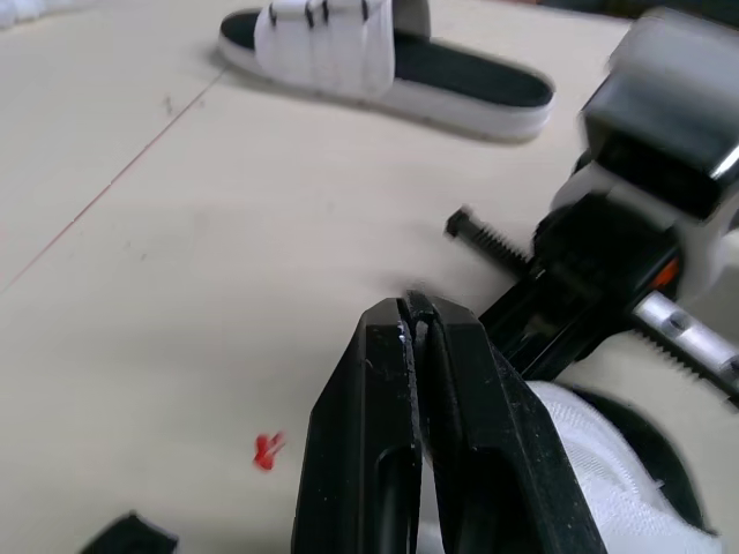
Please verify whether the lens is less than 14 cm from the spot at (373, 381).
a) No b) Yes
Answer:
b) Yes
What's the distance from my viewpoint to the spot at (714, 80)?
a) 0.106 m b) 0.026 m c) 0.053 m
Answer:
a) 0.106 m
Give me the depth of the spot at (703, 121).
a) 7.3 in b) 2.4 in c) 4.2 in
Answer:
c) 4.2 in
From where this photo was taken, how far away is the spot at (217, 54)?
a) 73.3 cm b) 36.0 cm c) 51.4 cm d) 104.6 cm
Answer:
b) 36.0 cm
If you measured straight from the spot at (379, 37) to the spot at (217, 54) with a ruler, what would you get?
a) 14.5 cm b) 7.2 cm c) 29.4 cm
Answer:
a) 14.5 cm
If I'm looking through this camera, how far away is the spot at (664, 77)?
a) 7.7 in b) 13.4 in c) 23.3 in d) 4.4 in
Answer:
d) 4.4 in
